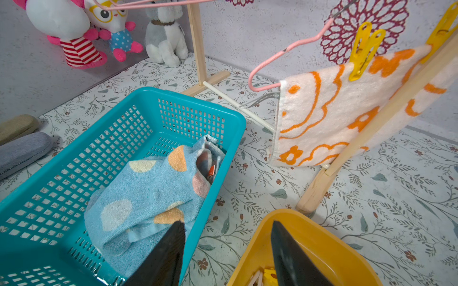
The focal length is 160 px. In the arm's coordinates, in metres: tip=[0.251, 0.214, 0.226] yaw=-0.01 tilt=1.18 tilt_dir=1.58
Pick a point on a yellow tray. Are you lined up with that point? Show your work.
Yellow tray: at (334, 252)
Where the gripper would land, going straight down: (231, 268)
Error right in the image: about 0.151 m
Error up in the image: about 0.015 m
Image right, in the arm's axes = (cos(yaw), sin(yaw)) = (cos(-0.01), sin(-0.01)) = (1.000, -0.010)
Image up, in the arm's axes = (-sin(yaw), cos(yaw)) = (0.010, 1.000)
Move = error right * image right + error up * image up = 0.151 * (1.000, -0.010) + 0.015 * (0.010, 1.000) = (0.151, 0.013) m
New position = tip + move = (0.251, 0.214) + (0.151, 0.013) = (0.402, 0.227) m
Distance to move = sqrt(0.151^2 + 0.013^2) = 0.152 m
Lined up (within 0.02 m)? 0.152 >= 0.02, so no
